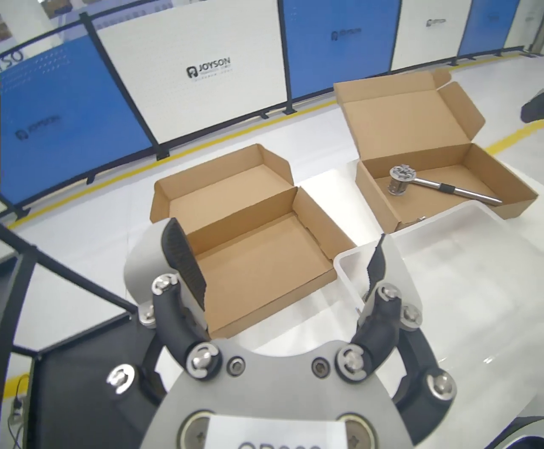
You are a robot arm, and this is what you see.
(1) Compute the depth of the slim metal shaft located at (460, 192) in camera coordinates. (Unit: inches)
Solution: 18.4 in.
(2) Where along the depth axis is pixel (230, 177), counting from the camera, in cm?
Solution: 59.5 cm.
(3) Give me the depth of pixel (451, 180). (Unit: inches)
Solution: 19.9 in.
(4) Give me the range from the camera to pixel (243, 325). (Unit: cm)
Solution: 33.6 cm.
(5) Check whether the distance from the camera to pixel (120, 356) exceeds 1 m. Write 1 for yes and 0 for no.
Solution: 0
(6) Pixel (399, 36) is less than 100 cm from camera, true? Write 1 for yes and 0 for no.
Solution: 0
